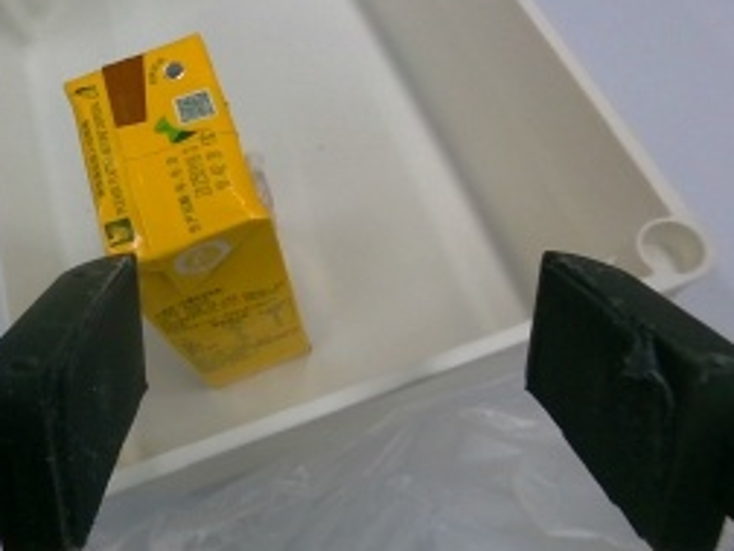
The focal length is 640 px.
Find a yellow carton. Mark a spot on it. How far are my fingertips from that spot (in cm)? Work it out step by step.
Where the fingertips would meet: at (351, 313), depth ≈ 11.2 cm
Yellow carton: at (184, 214), depth ≈ 14.9 cm
Forward = object depth − fingertip depth = 14.9 − 11.2 = 3.7 cm
Right of the fingertips ≈ -3.6 cm
Down from the fingertips ≈ -2.1 cm
Total distance = √(forward² + right² + down²) = √(3.7² + (-3.6)² + (-2.1)²) = 5.6 cm
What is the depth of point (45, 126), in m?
0.31
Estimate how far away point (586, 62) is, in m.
0.29
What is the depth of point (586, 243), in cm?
20.4
